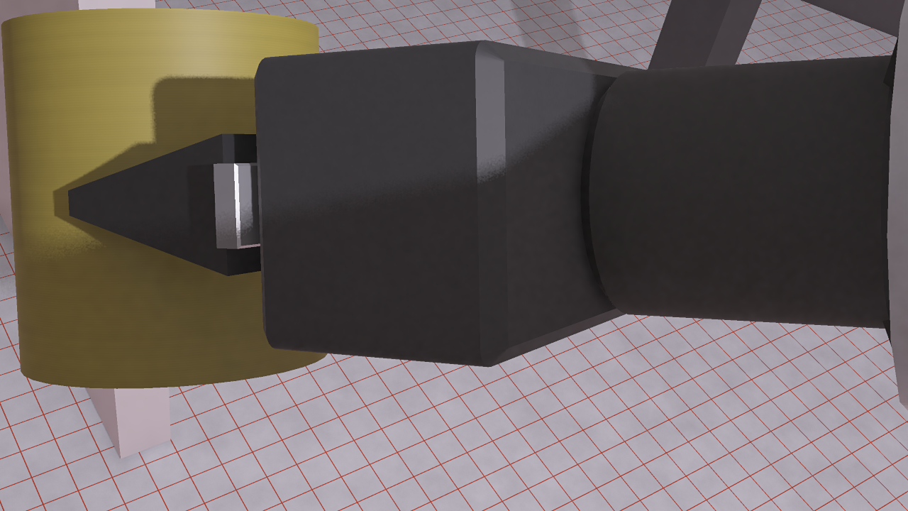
Seen from the camera, the mug @ (100, 126) lies at a depth of 242 millimeters.
Seen from the camera, pixel (165, 6) lies at a depth of 2217 millimeters.
Seen from the camera, pixel (702, 64) lies at a depth of 1550 millimeters.
Seen from the camera, pixel (93, 123) lies at a depth of 242 millimeters.
Seen from the camera, pixel (505, 331) lies at a depth of 185 millimeters.
